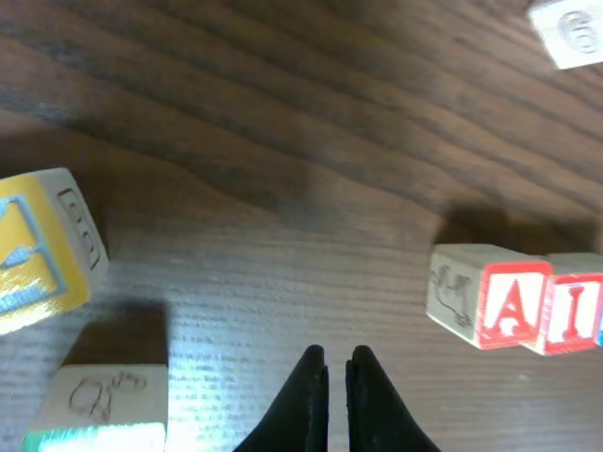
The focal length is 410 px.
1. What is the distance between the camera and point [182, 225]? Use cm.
12.6 cm
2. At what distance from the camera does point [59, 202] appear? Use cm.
9.4 cm
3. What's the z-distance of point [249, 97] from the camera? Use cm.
12.5 cm
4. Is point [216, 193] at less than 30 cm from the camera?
yes
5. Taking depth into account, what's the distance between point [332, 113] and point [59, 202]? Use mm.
81 mm
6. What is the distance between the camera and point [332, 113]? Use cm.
13.3 cm
